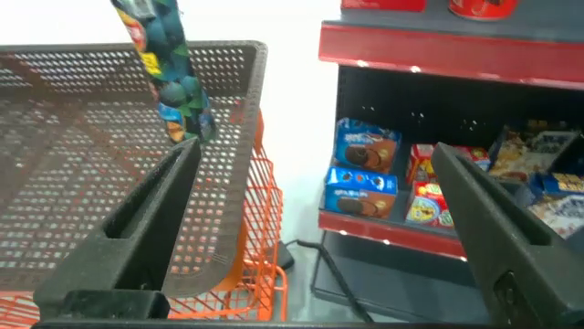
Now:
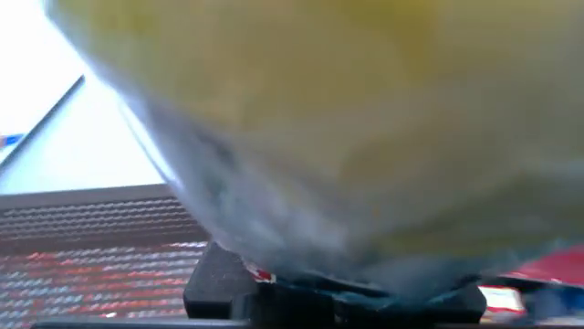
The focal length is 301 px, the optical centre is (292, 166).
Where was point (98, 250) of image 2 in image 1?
[130, 103]
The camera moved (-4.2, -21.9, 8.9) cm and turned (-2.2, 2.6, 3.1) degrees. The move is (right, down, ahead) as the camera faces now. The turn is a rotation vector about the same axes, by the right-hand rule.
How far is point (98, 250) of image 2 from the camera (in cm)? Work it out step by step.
Match in image 1: (130, 103)
Lens distortion: small
With the camera's turn undone = (130, 103) rotated by (2.2, -2.6, -3.1) degrees = (107, 99)
Shift in y = 99 - 250 = -151 px
Pixels from centre = 99 - 166 = -67 px
Depth = (focal length * move down - pixels from centre * move ahead) / shift = (301 * (-21.9) - (-67) * 8.9) / (-151) = (-6591.9 - (-596.3)) / (-151) = -5995.6 / (-151) = 39.7 cm
